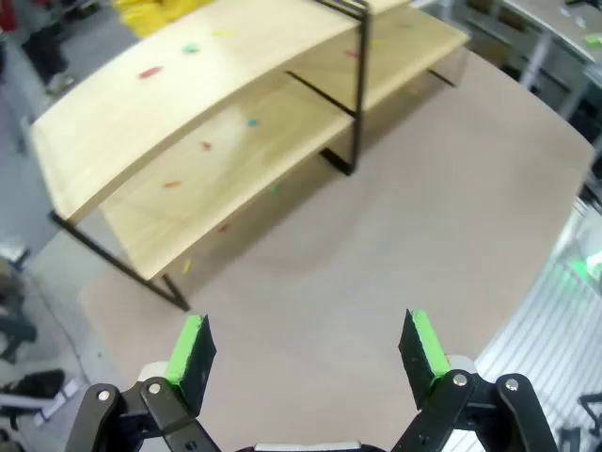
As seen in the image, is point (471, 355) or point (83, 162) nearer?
point (83, 162)

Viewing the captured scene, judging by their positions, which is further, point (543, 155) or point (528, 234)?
point (543, 155)

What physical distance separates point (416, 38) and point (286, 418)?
29.98 inches

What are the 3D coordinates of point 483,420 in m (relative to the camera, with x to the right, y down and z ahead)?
(0.057, 0.059, 0.085)

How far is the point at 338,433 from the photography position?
1.545 ft

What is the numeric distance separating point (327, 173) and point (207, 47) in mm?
370

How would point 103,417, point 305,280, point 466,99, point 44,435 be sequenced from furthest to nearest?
point 44,435
point 466,99
point 305,280
point 103,417

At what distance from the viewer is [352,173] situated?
666 millimetres

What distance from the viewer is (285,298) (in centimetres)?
57.2

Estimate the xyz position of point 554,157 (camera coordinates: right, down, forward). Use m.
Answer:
(0.625, -0.180, 0.663)

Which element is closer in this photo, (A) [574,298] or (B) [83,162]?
(B) [83,162]

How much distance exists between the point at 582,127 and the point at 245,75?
6.472ft

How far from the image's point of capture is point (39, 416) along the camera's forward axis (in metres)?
1.044

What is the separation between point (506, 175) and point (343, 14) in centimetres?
50.8

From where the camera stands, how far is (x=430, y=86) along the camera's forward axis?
30.14 inches

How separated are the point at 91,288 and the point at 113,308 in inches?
3.11

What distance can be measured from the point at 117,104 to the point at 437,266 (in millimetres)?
556

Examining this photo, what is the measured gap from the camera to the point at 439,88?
29.98 inches

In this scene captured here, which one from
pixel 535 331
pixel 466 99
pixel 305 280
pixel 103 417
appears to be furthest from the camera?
pixel 466 99

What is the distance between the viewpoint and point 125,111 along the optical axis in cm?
32.2

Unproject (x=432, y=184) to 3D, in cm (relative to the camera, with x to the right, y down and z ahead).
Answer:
(26.4, -9.4, 64.8)

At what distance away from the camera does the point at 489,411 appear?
0.269 ft

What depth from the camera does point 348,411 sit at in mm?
486
